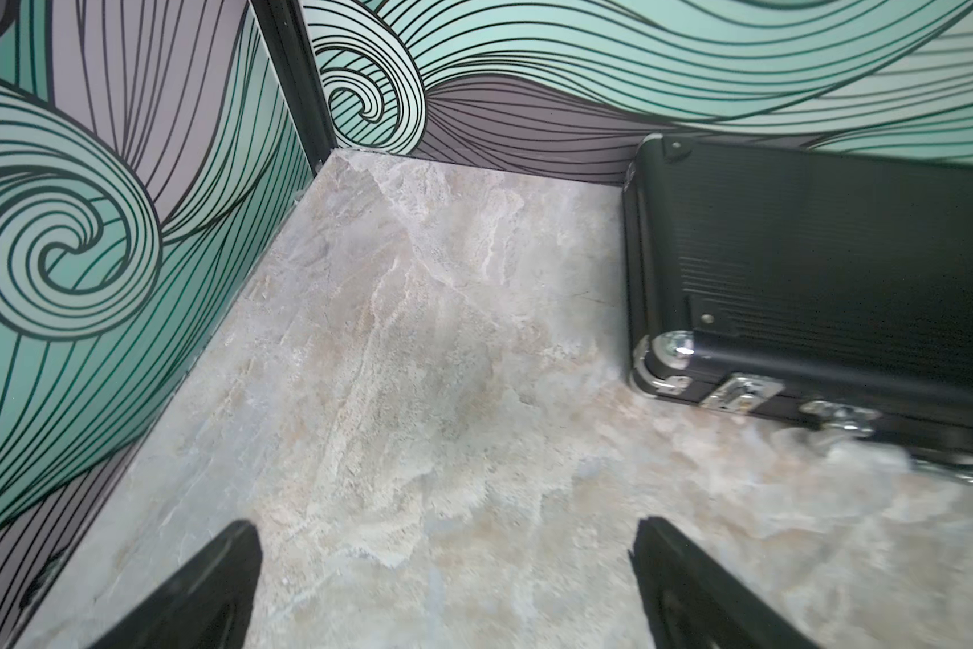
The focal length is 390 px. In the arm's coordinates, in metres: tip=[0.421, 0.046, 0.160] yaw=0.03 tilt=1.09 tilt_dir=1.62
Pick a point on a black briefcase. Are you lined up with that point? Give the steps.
Black briefcase: pixel (813, 272)
Spot straight below the gripper: (456, 575)
Gap right in the picture ≈ 0.223 m
Gap up in the picture ≈ 0.143 m
Picture right, in the arm's axes = (cos(yaw), sin(yaw)) = (cos(0.03), sin(0.03)) = (1.000, 0.030)
Picture up, in the arm's axes = (-sin(yaw), cos(yaw)) = (-0.030, 1.000)
Move = gap right * picture right + gap up * picture up = 0.223 * (1.000, 0.030) + 0.143 * (-0.030, 1.000) = (0.219, 0.150) m
Target = tip + move = (0.421, 0.046) + (0.219, 0.150) = (0.640, 0.196) m
Length of the move = sqrt(0.219^2 + 0.150^2) = 0.265 m
Lined up (within 0.02 m)? 0.265 >= 0.02, so no
